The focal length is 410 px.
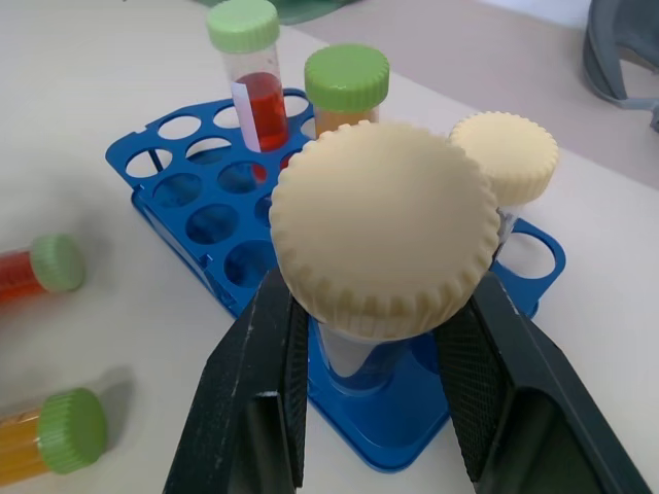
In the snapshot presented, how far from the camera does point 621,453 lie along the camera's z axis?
55 millimetres

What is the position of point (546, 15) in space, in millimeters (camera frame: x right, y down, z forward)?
(253, -264, 458)

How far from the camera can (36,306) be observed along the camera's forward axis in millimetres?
241

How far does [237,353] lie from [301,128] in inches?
8.29

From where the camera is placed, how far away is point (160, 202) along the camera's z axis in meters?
0.225

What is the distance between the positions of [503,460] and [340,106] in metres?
0.138

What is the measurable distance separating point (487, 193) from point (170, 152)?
22.1cm

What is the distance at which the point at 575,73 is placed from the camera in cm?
38.9

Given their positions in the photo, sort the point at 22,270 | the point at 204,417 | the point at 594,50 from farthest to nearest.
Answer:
the point at 594,50 > the point at 22,270 > the point at 204,417

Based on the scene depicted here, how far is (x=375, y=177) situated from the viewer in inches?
2.80

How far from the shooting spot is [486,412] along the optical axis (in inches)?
2.53

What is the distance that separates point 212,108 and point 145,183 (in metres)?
0.076

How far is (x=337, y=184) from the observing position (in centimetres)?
7.1

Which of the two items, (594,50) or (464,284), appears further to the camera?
(594,50)

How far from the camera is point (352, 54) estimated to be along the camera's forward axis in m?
0.171

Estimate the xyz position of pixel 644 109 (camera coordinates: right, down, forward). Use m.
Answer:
(0.279, -0.120, 0.349)

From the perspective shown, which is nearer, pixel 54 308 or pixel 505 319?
pixel 505 319

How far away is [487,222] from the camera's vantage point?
66mm

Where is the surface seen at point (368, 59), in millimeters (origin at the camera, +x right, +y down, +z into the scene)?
(18, -78, 169)

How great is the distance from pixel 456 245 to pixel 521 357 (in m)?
0.019

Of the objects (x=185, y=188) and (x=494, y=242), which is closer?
(x=494, y=242)

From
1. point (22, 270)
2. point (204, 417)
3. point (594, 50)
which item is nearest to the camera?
point (204, 417)

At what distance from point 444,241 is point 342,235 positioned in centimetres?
1.6
